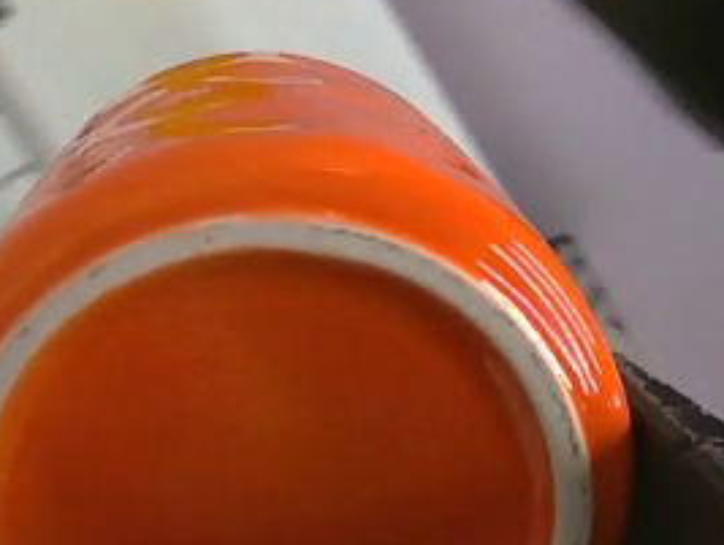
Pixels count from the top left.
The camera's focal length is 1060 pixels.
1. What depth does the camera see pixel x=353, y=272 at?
11.1 centimetres, roughly.
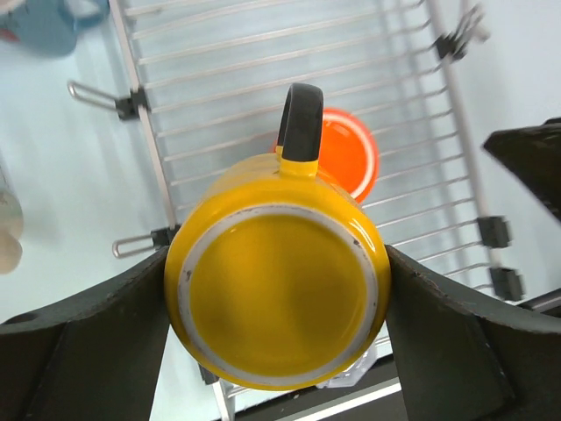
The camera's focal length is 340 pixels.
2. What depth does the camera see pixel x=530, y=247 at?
42.2 centimetres, roughly.
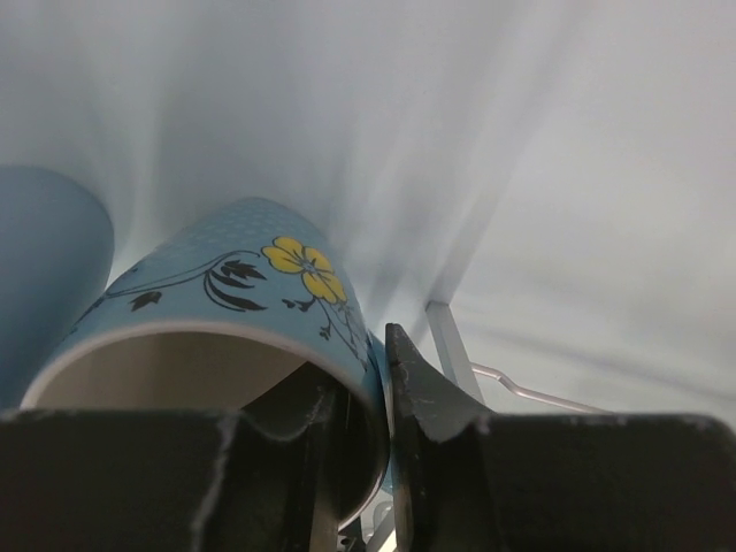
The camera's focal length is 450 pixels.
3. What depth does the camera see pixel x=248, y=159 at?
17.3 centimetres, roughly.
